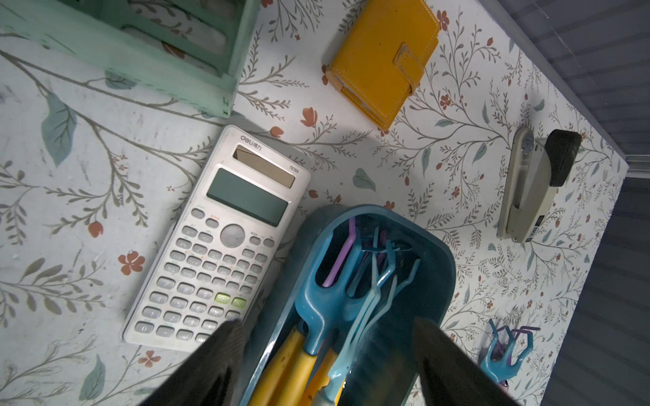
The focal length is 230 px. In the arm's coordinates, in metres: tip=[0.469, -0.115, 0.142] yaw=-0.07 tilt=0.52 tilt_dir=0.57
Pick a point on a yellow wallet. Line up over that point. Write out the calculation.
Yellow wallet: at (375, 69)
Where the gripper would land: (270, 246)
Offset right in the picture ≈ 0.093 m
Offset up in the picture ≈ 0.140 m
Picture right, in the arm's axes = (cos(yaw), sin(yaw)) = (cos(-0.07), sin(-0.07)) = (0.998, -0.070)
Picture up, in the arm's axes = (-sin(yaw), cos(yaw)) = (0.070, 0.998)
Move = offset right × picture right + offset up × picture up = 0.093 × (0.998, -0.070) + 0.140 × (0.070, 0.998) = (0.103, 0.133) m
Goal = tip + move = (0.469, -0.115) + (0.103, 0.133) = (0.572, 0.018) m
Distance to move = √(0.103² + 0.133²) = 0.168 m
Lined up before the move (within 0.02 m)? 0.168 ≥ 0.02, so no
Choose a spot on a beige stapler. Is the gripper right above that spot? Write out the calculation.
Beige stapler: at (542, 158)
Where the gripper would land: (270, 246)
Offset right in the picture ≈ 0.346 m
Offset up in the picture ≈ 0.069 m
Picture right, in the arm's axes = (cos(yaw), sin(yaw)) = (cos(-0.07), sin(-0.07)) = (0.998, -0.070)
Picture up, in the arm's axes = (-sin(yaw), cos(yaw)) = (0.070, 0.998)
Move = offset right × picture right + offset up × picture up = 0.346 × (0.998, -0.070) + 0.069 × (0.070, 0.998) = (0.350, 0.045) m
Goal = tip + move = (0.469, -0.115) + (0.350, 0.045) = (0.819, -0.070) m
Distance to move = √(0.350² + 0.045²) = 0.353 m
Lined up (within 0.02 m)? 0.353 ≥ 0.02, so no
